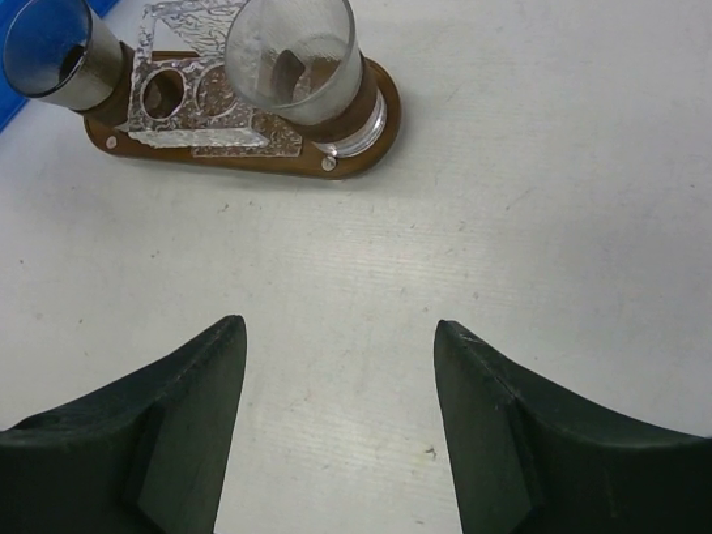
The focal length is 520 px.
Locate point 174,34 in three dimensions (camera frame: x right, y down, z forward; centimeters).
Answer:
(-14.9, -19.0, 41.5)

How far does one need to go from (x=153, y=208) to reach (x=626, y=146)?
0.394 meters

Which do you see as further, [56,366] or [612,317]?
[56,366]

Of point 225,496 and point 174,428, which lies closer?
point 174,428

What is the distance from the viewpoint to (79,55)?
40.5 centimetres

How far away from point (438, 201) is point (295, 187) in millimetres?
120

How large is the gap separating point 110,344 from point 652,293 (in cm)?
44.4

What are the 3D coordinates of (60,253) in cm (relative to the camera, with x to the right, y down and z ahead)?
(-29.2, -1.3, 49.9)

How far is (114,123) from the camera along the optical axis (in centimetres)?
41.2

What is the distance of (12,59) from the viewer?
0.367 metres

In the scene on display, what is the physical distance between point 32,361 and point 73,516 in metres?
0.523

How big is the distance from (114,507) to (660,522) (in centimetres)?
6.4

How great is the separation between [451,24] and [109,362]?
1.367ft

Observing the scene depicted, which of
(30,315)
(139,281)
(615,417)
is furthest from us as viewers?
(30,315)

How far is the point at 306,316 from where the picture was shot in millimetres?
413

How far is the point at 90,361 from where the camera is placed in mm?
471

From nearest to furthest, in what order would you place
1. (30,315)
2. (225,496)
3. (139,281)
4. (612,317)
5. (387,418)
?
(612,317) → (387,418) → (225,496) → (139,281) → (30,315)

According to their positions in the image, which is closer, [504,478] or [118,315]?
[504,478]

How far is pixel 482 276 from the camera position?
376 mm

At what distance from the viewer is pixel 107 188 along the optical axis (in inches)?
19.37

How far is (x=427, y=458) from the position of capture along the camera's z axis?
37.0 centimetres

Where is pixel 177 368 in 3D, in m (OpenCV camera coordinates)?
(-0.035, 0.020, 0.101)

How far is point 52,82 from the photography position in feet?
1.281
